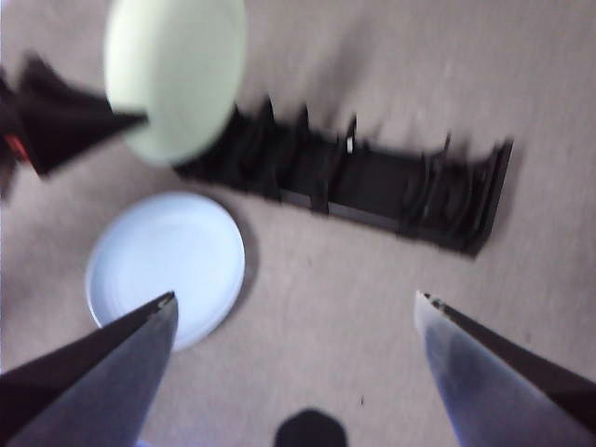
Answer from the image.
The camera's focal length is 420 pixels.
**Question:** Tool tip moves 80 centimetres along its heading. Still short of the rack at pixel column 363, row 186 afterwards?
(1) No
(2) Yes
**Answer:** (1)

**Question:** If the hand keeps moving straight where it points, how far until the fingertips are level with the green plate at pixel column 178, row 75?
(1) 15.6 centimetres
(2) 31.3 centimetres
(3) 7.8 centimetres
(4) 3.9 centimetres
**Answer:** (2)

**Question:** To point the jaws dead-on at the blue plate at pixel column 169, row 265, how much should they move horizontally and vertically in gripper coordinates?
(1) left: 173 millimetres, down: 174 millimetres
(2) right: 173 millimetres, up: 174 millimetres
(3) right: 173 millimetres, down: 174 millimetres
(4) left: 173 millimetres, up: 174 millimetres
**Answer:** (1)

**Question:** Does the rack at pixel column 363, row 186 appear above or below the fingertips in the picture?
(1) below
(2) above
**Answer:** (2)

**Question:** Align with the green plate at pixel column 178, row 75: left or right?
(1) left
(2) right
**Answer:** (1)

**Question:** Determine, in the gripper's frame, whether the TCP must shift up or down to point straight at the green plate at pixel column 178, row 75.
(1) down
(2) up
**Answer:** (2)

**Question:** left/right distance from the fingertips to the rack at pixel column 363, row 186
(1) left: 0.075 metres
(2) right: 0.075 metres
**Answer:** (2)

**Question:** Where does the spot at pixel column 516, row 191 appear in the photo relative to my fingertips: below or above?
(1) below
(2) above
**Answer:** (2)

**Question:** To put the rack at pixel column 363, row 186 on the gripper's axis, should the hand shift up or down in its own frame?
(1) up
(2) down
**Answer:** (2)

